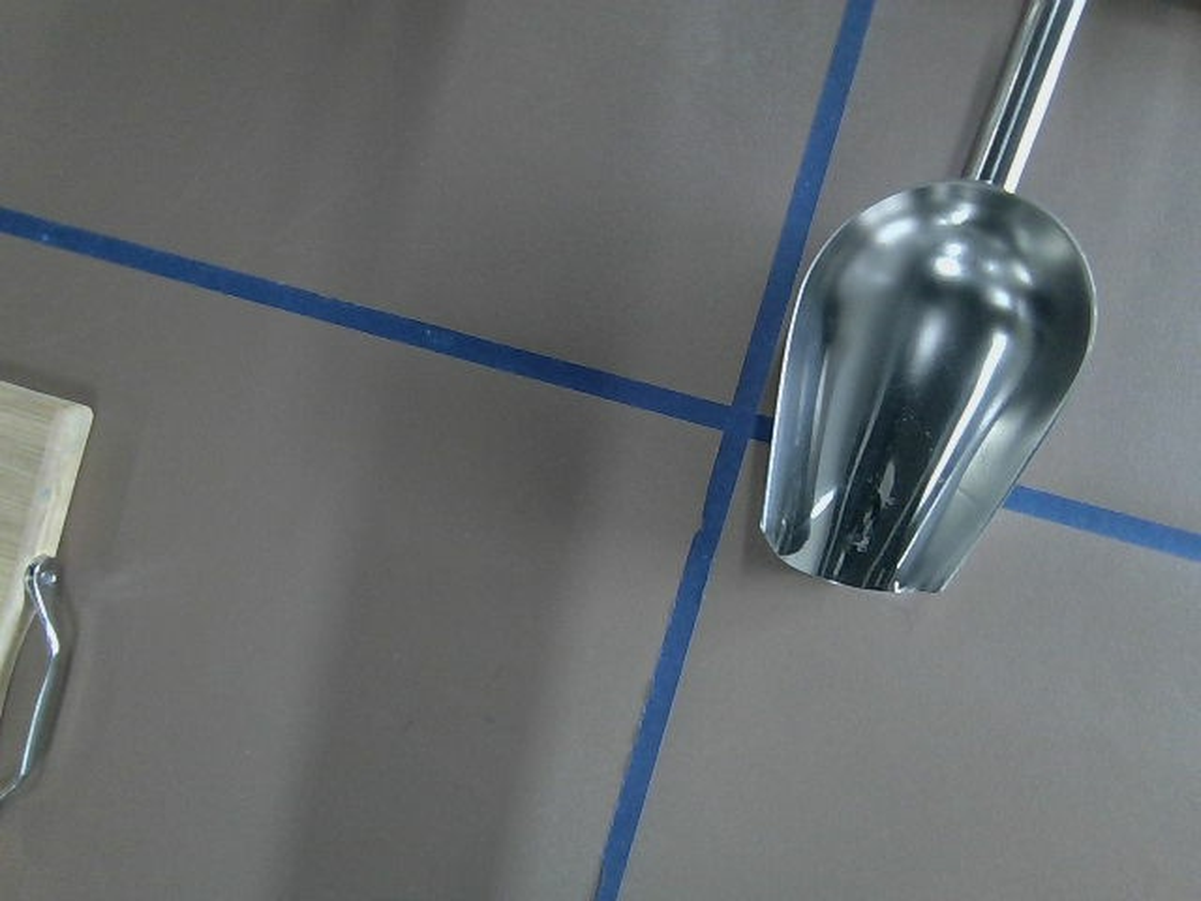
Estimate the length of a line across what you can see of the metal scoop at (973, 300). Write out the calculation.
True size ≈ 9.2 cm
Edges: (837, 232), (1084, 356)
Size in pixels = √((1084 − 837)² + (356 − 232)²) = 276 px
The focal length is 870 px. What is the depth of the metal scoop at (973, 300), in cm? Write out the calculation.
Depth = focal length × true size / size in pixels = 870 × 9.2 / 276 = 29.0 cm
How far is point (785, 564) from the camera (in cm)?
33.4
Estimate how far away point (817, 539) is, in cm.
32.1
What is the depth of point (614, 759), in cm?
33.8
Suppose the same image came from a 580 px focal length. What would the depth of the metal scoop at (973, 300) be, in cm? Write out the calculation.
Depth = focal length × true size / size in pixels = 580 × 9.2 / 276 = 19.3 cm
